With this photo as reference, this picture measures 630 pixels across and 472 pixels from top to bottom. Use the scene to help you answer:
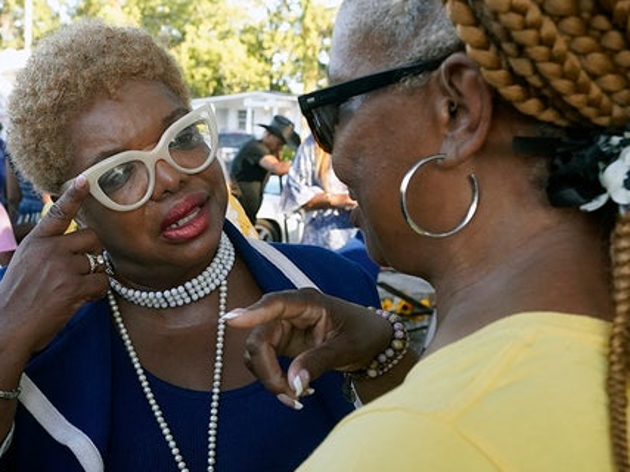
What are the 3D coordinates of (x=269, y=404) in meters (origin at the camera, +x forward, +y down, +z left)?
(2.11, 0.47, 0.13)

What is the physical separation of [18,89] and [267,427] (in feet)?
3.91

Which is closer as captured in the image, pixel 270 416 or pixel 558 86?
pixel 558 86

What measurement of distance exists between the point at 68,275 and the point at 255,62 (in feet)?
103

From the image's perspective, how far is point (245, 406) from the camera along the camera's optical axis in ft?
6.91

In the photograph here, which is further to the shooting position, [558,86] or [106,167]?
[106,167]

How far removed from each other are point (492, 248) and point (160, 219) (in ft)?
3.91

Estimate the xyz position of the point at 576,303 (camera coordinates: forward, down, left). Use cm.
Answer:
(104, 9, -36)

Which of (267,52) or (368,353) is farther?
(267,52)

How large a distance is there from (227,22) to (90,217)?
32472mm

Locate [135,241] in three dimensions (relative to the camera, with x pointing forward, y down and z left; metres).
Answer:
(2.13, 0.01, 0.49)

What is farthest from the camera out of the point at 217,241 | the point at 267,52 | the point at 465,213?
the point at 267,52

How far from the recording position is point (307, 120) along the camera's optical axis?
1.45 meters

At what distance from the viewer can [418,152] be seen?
1.19 metres

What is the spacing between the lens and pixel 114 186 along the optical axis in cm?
208

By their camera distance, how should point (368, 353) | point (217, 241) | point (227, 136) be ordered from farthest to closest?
point (227, 136), point (217, 241), point (368, 353)

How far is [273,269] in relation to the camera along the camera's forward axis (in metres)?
2.35

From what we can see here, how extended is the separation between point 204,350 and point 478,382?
1.38m

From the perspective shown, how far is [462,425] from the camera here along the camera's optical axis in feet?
3.00

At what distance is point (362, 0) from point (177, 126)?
986 mm

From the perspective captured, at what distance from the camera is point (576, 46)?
3.24 feet

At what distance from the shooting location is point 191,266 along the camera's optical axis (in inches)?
86.5

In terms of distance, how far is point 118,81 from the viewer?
2.13m
